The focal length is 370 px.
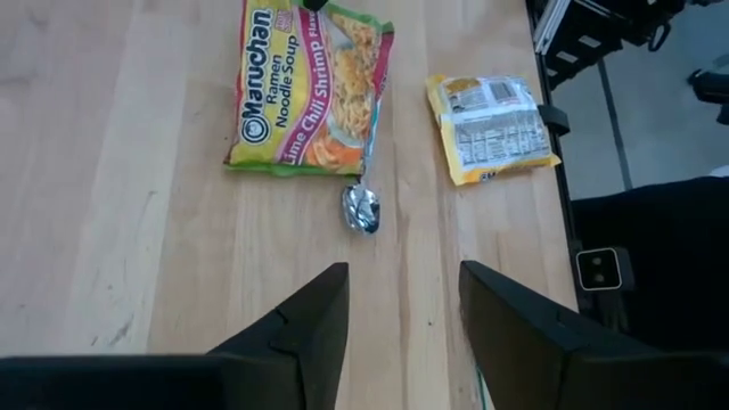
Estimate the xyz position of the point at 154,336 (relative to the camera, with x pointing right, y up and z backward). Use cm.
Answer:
(-13.8, -8.3, -23.6)

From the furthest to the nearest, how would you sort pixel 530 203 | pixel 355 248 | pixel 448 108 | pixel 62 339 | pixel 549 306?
1. pixel 530 203
2. pixel 448 108
3. pixel 355 248
4. pixel 62 339
5. pixel 549 306

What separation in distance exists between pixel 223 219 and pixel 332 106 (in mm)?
119

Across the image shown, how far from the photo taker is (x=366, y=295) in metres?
0.307

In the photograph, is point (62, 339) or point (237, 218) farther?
point (237, 218)

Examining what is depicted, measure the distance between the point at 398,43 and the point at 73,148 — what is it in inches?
12.38

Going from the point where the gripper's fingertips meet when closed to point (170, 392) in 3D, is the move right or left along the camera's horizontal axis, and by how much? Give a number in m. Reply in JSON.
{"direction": "left", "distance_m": 0.029}

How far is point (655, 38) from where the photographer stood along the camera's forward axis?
635 mm

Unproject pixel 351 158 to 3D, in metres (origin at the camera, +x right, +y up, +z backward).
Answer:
(-0.013, 0.040, -0.299)

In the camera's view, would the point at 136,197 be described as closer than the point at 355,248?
Yes

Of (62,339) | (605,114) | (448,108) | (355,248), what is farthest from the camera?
(605,114)

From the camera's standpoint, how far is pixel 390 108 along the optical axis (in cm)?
37.3

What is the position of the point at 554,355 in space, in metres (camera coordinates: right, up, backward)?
(0.031, -0.024, -0.061)

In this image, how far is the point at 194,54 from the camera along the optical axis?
0.301m

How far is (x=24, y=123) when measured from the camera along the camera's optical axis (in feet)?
0.782

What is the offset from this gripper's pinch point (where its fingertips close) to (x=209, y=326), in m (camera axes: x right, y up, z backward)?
(-0.119, -0.062, -0.142)

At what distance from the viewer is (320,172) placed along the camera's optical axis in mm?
302

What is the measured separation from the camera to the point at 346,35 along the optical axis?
0.958ft

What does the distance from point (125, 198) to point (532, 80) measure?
1.601 ft

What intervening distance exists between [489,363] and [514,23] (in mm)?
550

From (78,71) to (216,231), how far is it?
0.492 feet

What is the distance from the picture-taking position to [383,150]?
355mm

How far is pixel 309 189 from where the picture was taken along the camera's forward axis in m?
0.311

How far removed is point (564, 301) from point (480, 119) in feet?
0.724

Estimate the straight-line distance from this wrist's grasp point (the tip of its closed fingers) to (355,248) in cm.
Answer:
20.6

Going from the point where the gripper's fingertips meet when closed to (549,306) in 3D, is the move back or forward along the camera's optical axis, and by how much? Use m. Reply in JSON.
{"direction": "back", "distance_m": 0.035}

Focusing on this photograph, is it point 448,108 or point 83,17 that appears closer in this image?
point 83,17
